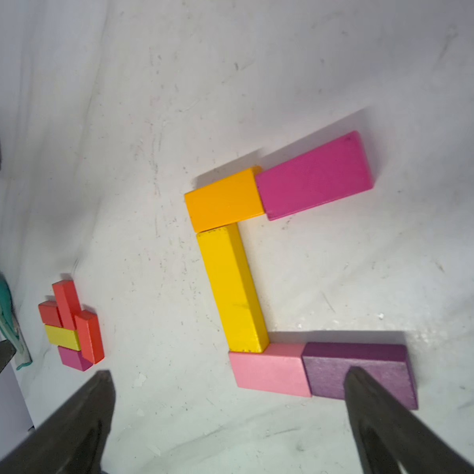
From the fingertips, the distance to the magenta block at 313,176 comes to eleven centimetres.
